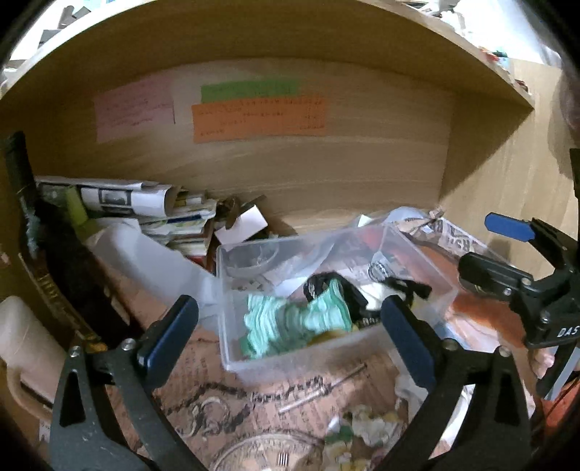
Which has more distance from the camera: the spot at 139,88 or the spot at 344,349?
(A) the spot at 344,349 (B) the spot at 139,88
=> (B) the spot at 139,88
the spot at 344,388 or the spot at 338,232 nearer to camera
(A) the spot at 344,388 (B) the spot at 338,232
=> (A) the spot at 344,388
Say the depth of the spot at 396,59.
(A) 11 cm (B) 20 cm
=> (B) 20 cm
